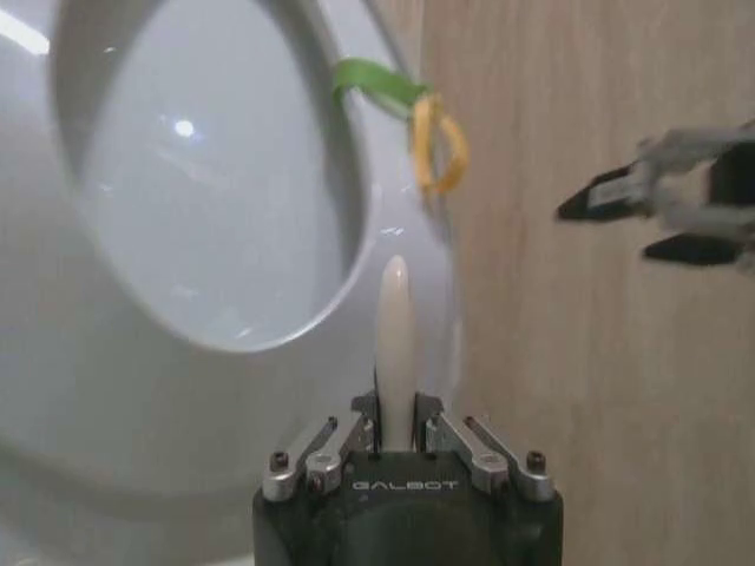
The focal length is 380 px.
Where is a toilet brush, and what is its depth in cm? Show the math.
Pixel: (395, 342)
Endpoints: (376, 353), (414, 353)
Size in pixels = 414 - 376 = 38 px
Actual size ≈ 1.8 cm
Depth = focal length × actual size / size in pixels = 380 × 1.8 / 38 = 18.0 cm
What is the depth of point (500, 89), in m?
0.73
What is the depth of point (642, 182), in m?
0.20
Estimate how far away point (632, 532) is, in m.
0.51
